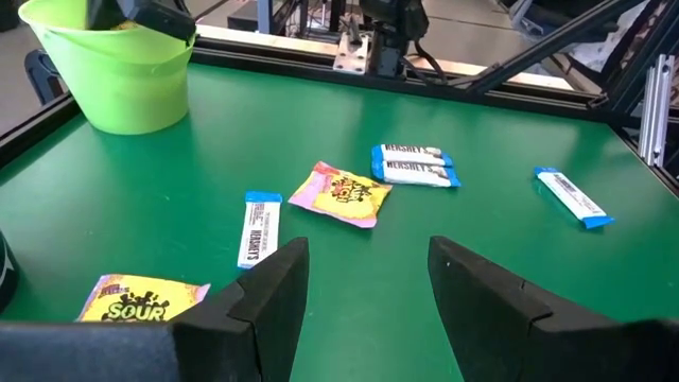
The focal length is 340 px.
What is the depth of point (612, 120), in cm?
52.8
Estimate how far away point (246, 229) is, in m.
0.288
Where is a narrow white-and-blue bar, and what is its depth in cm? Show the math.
Pixel: (256, 231)
Edge pixels: (243, 228), (278, 233)
Size in pixels = √((278 − 243)² + (233 − 228)²) = 35 px
Real size ≈ 3.0 cm
Distance = focal length × real size ÷ size in pixels = 340 × 3.0 ÷ 35 = 29.1 cm
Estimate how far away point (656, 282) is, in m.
0.301
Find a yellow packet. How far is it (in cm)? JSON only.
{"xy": [144, 300], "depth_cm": 22.8}
